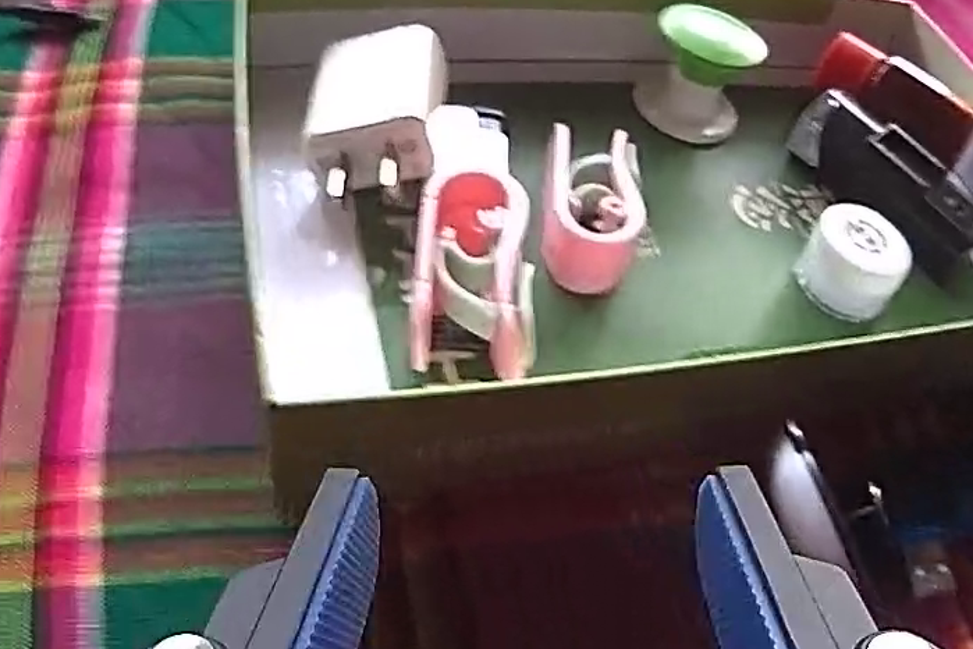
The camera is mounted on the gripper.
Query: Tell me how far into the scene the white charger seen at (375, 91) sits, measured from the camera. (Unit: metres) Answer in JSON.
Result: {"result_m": 0.208}
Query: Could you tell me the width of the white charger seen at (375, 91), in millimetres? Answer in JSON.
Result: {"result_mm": 36}
